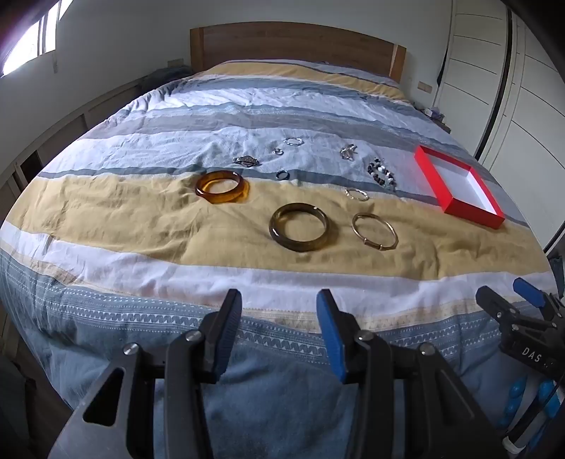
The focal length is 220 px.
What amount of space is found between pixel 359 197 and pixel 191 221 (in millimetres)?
249

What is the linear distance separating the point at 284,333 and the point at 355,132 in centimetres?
54.0

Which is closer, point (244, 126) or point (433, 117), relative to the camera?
point (244, 126)

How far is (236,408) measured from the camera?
0.12m

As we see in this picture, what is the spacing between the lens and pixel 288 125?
48.7cm

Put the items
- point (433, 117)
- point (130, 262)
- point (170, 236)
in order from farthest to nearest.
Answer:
1. point (433, 117)
2. point (170, 236)
3. point (130, 262)

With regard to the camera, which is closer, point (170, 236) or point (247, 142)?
point (170, 236)

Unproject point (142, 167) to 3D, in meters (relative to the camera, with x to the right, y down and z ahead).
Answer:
(-0.269, -0.138, 0.347)

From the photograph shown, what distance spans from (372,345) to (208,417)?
0.13 m

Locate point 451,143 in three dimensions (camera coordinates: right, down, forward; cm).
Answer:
(74.9, -40.9, 65.6)

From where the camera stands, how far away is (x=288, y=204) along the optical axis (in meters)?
0.29

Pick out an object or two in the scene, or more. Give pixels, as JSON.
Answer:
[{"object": "thin gold bangle", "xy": [375, 232]}, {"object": "beaded bracelet", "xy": [381, 173]}, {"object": "olive-brown bangle", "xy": [299, 227]}, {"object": "dark ring", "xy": [283, 175]}, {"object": "amber bangle", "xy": [221, 186]}, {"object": "red box", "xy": [470, 207]}]

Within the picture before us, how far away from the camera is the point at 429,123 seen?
0.82 meters

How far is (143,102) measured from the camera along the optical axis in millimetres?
696

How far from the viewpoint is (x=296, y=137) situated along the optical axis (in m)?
0.45

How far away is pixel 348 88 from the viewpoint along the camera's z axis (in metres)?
1.10

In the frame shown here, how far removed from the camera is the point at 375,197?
329mm

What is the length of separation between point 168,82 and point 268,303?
1961 millimetres
